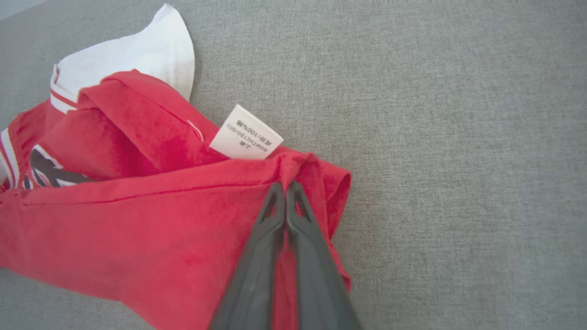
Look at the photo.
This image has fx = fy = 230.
Please report the distance between the lens and point [400, 177].
About 0.127 metres.

How far is it from point [456, 198] over to point [462, 110]?
About 0.053 metres.

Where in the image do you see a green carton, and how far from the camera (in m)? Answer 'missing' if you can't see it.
missing

Can you see the white care label? Yes or no?
Yes.

